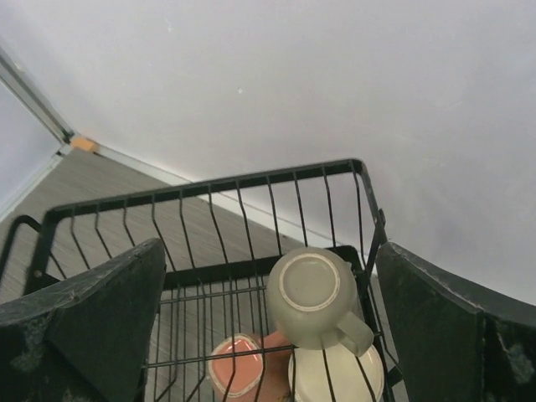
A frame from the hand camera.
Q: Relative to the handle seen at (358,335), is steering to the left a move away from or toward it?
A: away from
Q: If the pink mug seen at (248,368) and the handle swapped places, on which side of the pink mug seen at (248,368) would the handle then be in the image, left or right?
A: left
